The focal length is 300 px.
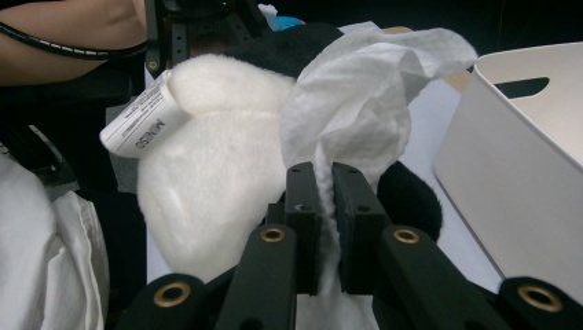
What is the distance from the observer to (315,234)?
76 mm

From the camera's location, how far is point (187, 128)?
0.130 metres

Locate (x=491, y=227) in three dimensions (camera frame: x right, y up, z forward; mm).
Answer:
(196, -61, 291)

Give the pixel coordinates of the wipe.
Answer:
[358, 103]

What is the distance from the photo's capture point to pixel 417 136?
0.432 metres

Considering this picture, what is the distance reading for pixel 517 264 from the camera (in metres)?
0.266

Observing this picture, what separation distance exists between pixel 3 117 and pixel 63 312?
304 mm

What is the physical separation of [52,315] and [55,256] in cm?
6.3

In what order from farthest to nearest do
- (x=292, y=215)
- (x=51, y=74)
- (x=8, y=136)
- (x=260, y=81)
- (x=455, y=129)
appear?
(x=8, y=136)
(x=51, y=74)
(x=455, y=129)
(x=260, y=81)
(x=292, y=215)

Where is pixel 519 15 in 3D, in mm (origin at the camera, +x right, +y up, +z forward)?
(975, 640, 1271)

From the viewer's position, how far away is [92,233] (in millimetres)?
390

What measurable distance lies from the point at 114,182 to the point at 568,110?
2.446 feet

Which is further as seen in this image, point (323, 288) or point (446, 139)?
point (446, 139)

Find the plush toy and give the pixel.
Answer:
(220, 158)

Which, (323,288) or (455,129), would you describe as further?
(455,129)

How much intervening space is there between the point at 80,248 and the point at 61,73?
23.1 centimetres

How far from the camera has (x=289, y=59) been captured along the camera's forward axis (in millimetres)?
172

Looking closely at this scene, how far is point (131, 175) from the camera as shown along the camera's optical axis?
1318 millimetres

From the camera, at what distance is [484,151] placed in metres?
0.282
